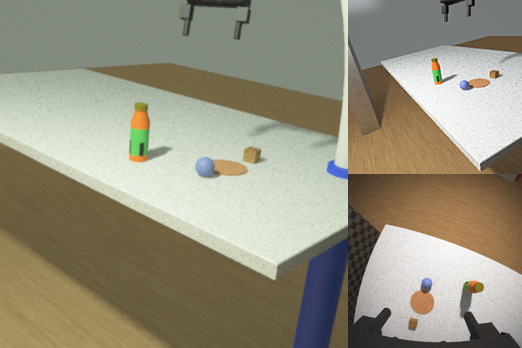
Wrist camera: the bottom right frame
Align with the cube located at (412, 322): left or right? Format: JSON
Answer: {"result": "left"}
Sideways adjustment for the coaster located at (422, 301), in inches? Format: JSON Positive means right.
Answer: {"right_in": -1.7}
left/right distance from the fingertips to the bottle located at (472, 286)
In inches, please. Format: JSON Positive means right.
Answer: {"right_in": 5.0}
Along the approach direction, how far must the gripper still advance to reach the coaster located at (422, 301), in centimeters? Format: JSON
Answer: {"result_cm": 26.6}
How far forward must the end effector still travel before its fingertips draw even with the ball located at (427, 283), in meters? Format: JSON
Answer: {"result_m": 0.249}
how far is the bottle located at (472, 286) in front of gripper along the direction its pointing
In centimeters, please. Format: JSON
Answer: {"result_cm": 17.7}
